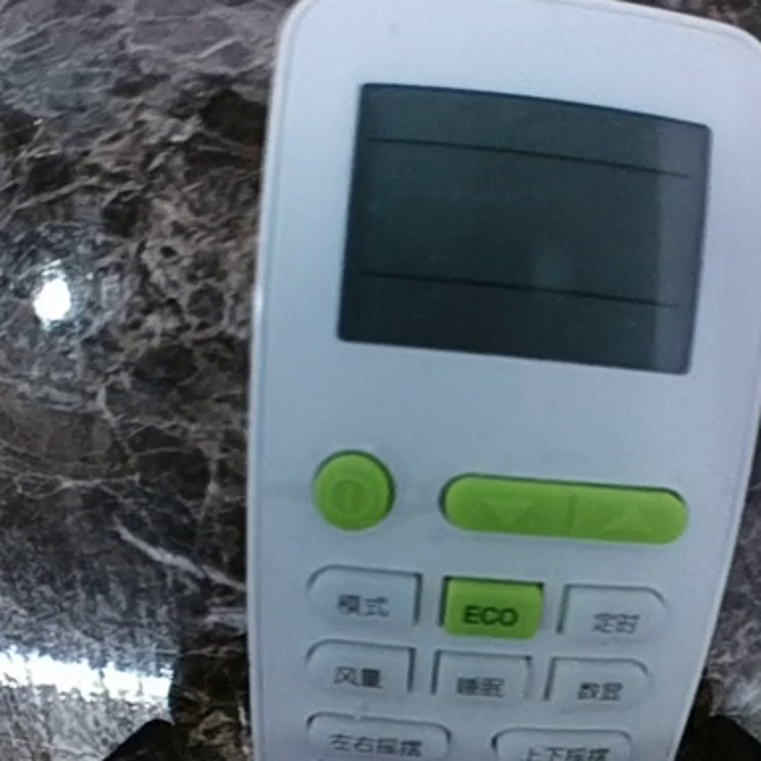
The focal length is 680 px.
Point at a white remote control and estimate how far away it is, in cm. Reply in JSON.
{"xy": [524, 188], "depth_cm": 6.5}
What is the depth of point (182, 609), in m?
0.09
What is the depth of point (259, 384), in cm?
7.0
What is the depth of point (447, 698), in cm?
7.8
